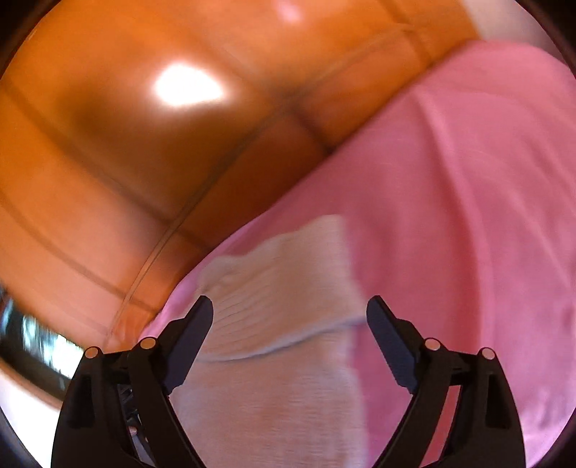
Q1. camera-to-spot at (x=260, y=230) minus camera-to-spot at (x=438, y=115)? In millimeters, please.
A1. by 195 mm

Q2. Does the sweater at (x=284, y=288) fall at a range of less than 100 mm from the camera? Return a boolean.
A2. False

